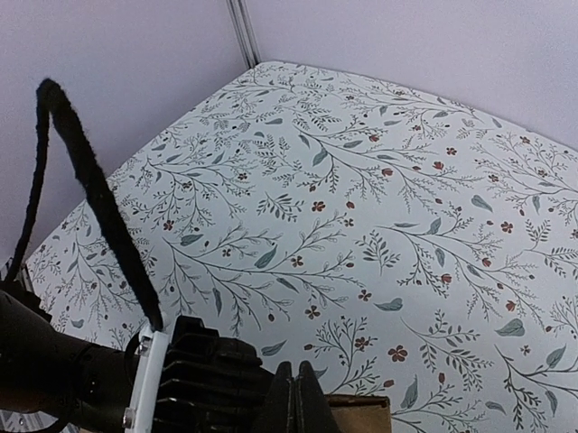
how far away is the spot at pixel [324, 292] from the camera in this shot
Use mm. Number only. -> 306
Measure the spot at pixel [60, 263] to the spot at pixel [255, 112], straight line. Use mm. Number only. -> 438
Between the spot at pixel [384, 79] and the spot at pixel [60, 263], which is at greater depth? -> spot at pixel [384, 79]
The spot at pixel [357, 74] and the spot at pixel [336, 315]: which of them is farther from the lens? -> spot at pixel [357, 74]
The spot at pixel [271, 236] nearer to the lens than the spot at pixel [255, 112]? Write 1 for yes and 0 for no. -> 1
